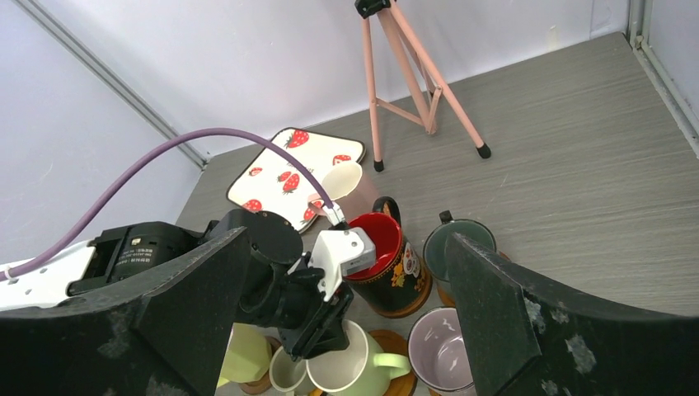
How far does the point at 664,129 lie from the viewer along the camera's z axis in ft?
1.67

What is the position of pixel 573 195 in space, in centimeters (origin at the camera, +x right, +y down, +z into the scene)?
(32.1, -0.6, 51.2)

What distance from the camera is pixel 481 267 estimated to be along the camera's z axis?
109 mm

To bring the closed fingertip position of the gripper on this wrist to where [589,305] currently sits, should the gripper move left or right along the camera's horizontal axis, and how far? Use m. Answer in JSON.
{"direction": "right", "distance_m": 0.053}

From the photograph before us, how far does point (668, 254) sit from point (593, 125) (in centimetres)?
23.9

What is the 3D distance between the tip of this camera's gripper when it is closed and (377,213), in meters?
0.35

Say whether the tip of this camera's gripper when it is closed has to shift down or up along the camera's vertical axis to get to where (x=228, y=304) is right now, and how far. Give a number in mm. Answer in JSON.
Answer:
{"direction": "down", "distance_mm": 21}

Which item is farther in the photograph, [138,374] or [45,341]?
[138,374]

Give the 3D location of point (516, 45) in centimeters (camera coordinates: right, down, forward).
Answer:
(34.7, -32.3, 74.5)

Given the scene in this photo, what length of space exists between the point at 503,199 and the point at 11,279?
1.926ft

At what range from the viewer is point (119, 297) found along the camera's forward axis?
3.06 inches

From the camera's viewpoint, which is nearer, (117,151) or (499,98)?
(499,98)

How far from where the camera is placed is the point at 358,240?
36.1 cm

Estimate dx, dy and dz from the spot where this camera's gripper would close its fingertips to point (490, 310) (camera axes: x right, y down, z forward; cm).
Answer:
(4.3, 1.6, -4.6)

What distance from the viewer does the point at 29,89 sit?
32.05 inches

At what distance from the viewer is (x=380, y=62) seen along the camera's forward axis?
828 millimetres

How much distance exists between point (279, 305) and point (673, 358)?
337 mm

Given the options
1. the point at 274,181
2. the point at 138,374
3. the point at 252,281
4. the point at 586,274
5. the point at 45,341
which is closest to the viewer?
the point at 45,341

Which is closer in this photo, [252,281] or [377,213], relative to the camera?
[252,281]

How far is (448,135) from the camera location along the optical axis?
2.322ft

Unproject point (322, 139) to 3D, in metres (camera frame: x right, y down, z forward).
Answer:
(-0.073, -0.150, 0.901)

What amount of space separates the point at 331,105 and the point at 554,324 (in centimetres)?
92.1

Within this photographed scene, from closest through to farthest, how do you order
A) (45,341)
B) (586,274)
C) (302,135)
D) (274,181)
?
(45,341), (586,274), (274,181), (302,135)

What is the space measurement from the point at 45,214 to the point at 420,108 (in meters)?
0.86

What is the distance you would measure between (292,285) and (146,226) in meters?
0.15

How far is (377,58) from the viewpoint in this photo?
0.82 m

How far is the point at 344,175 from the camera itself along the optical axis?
590 millimetres
